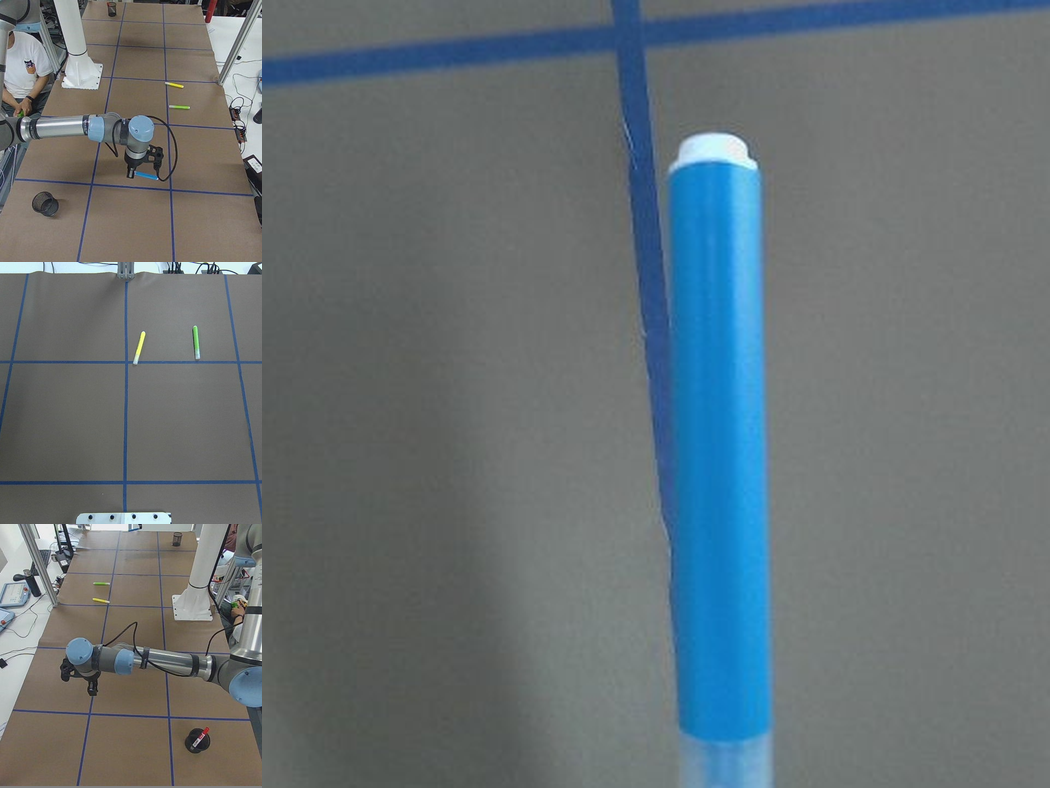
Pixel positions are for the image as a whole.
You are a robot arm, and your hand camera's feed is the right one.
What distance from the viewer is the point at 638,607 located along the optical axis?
0.353m

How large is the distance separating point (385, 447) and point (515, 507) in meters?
0.052

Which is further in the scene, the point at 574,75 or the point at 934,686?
the point at 934,686

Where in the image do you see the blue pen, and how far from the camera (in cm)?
(722,480), 13.9 cm

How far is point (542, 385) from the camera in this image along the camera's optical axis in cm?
34.3

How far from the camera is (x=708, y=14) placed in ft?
1.093

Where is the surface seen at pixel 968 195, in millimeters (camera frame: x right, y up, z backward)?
(116, 74, -344)

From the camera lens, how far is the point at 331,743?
1.159 feet

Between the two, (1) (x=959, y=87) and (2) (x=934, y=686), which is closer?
(1) (x=959, y=87)

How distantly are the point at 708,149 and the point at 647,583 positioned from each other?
24.0cm

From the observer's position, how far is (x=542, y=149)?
0.335 m

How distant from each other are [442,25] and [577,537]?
0.632 ft

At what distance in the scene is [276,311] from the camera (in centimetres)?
33.6

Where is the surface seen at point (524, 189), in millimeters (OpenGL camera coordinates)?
(-48, 74, -336)

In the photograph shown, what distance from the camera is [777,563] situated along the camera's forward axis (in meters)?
0.354

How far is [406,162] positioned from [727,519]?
242 millimetres

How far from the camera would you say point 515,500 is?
1.139 ft
